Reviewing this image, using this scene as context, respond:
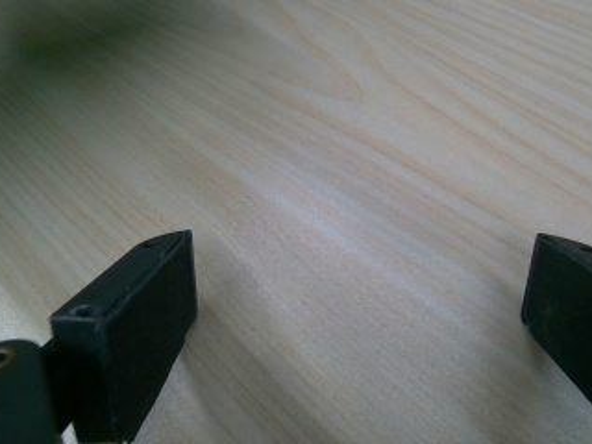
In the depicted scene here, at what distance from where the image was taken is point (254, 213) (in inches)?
4.53

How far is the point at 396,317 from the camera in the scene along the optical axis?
9.9 centimetres

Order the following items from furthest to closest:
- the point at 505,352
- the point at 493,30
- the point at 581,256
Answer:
the point at 493,30 → the point at 505,352 → the point at 581,256

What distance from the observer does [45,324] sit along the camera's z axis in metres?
0.103

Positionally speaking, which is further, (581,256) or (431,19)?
(431,19)

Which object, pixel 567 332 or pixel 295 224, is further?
pixel 295 224

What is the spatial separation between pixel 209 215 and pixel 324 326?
45mm

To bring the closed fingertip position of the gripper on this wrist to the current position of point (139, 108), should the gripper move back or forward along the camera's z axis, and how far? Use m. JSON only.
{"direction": "forward", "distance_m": 0.026}

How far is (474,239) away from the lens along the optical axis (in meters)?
0.108

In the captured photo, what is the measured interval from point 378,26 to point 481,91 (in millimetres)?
48

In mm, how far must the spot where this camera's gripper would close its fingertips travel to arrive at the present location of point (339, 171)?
24

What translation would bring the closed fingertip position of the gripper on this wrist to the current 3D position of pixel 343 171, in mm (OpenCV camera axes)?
(-1, -22, 9)

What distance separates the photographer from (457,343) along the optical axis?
0.095 meters

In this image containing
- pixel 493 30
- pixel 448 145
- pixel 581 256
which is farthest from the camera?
pixel 493 30

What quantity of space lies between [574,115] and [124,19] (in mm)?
169

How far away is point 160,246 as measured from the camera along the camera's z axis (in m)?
0.079

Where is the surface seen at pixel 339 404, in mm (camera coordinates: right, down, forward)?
(10, 41, 90)

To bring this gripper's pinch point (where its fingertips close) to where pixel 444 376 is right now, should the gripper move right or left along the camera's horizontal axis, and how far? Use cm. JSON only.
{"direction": "right", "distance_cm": 1.9}

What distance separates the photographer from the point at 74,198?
0.397 ft

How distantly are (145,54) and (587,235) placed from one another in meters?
0.157

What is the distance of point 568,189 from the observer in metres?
0.114

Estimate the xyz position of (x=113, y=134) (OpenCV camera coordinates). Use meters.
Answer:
(-0.058, -0.028, 0.132)

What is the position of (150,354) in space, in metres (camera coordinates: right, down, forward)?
(-0.025, 0.023, 0.070)

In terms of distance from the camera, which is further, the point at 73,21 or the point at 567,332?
the point at 73,21

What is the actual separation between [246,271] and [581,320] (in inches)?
2.94

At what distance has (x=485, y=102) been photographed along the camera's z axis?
0.132 meters

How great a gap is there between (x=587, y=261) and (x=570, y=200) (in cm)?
5.3
